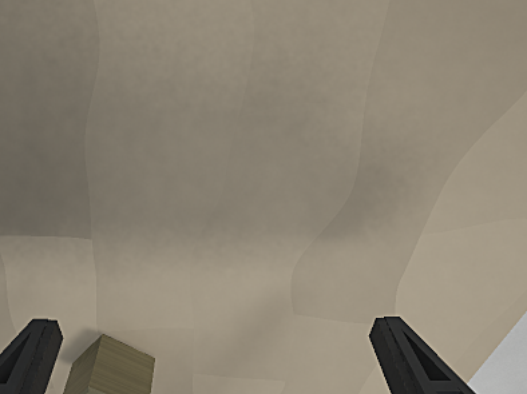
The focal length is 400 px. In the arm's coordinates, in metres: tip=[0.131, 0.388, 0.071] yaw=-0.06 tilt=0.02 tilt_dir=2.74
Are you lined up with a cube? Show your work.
Cube: at (107, 386)
Spot straight below the gripper: (216, 245)
Gap right in the picture ~ -0.039 m
Gap up in the picture ~ -0.050 m
Picture right, in the arm's axes = (cos(yaw), sin(yaw)) = (cos(-0.06), sin(-0.06)) = (0.998, -0.060)
Picture up, in the arm's axes = (-sin(yaw), cos(yaw)) = (0.060, 0.998)
Move = gap right * picture right + gap up * picture up = -0.039 * (0.998, -0.060) + (-0.050) * (0.060, 0.998) = (-0.042, -0.048) m
Goal = tip + move = (0.131, 0.388) + (-0.042, -0.048) = (0.089, 0.340) m
Length of the move = sqrt((-0.042)**2 + (-0.048)**2) = 0.064 m
Lined up (within 0.02 m)? 0.064 >= 0.02, so no
